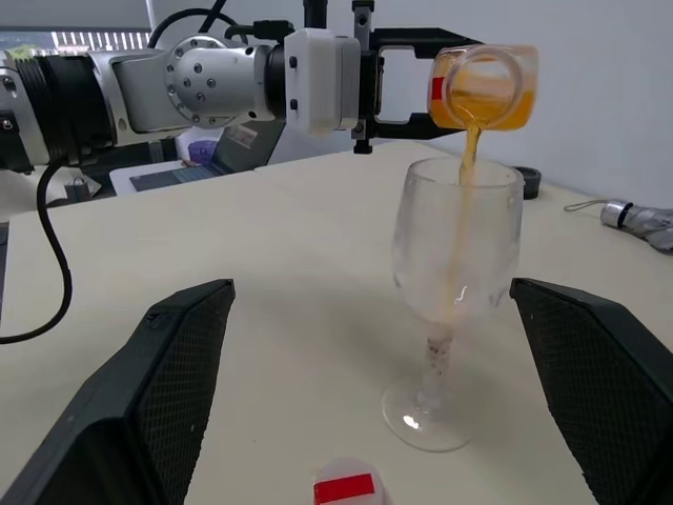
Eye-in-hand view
Q1. Length of the straight line joining the cap at (x=345, y=488) and the spot at (x=321, y=442)?
A1. 4 centimetres

Q2. Order the spot at (x=321, y=442) and the cap at (x=345, y=488) by distance to the camera: which is closest?
A2. the cap at (x=345, y=488)

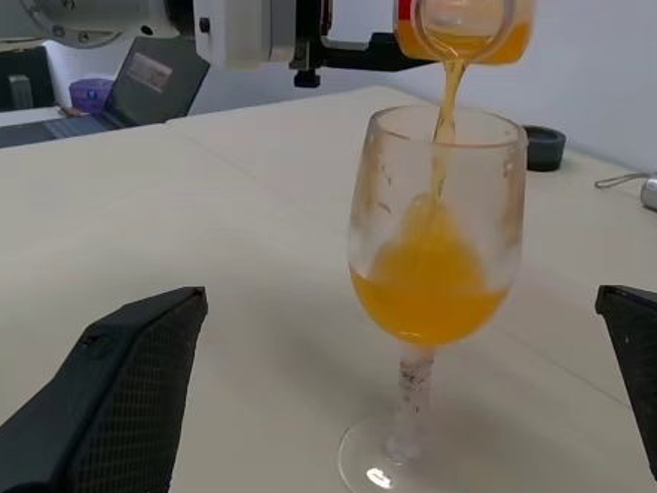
Q3. Length of the straight line joining the drink at (x=428, y=284) and the spot at (x=177, y=382)?
A3. 15 centimetres

Q4. Order the spot at (x=336, y=60) and the drink at (x=428, y=284) by distance to the camera: which is closest?
A4. the drink at (x=428, y=284)

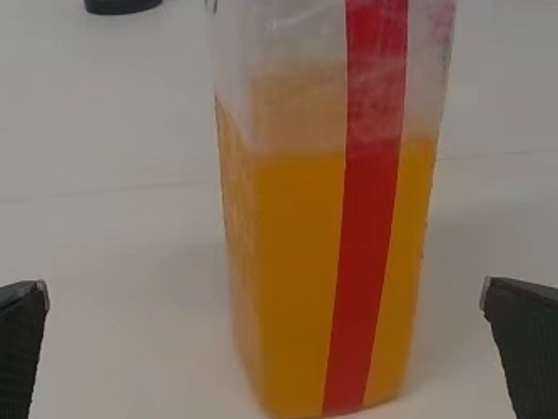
Q5. Length of the straight line joining the spot at (x=403, y=374) and the orange drink at (x=303, y=267)?
A5. 5 centimetres

Q6. Order the spot at (x=17, y=314) and the orange drink at (x=303, y=267) by distance to the camera: which is closest?
A6. the spot at (x=17, y=314)

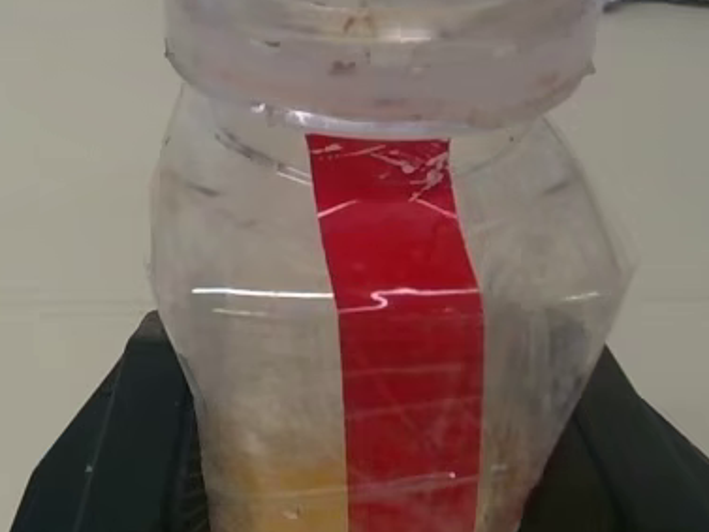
Q7. Length of the straight line joining the spot at (x=358, y=489) and the spot at (x=360, y=187)?
A7. 3 centimetres

